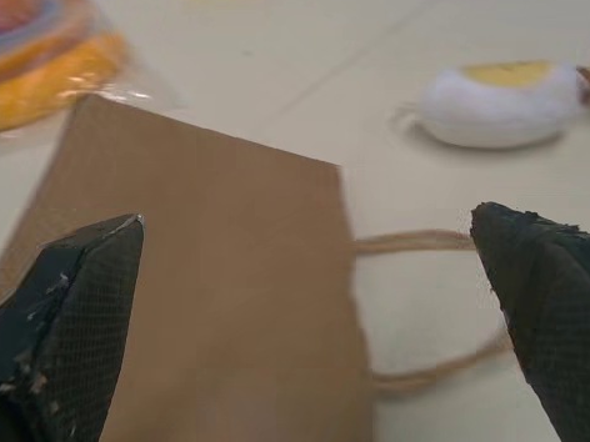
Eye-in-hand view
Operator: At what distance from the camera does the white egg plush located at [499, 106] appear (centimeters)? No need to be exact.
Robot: 28 cm
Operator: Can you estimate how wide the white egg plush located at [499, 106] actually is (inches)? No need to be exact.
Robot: 2 in
